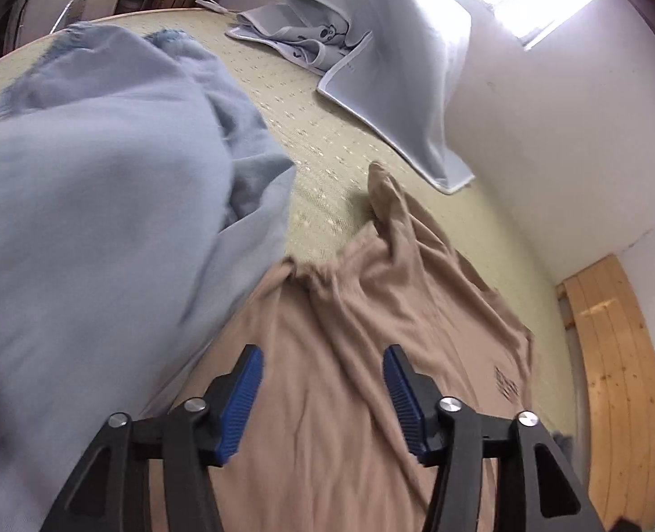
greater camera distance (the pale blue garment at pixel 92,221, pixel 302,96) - pixel 302,96
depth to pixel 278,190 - 17.6 cm
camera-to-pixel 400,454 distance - 18.0 cm
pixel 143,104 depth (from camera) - 9.8 cm
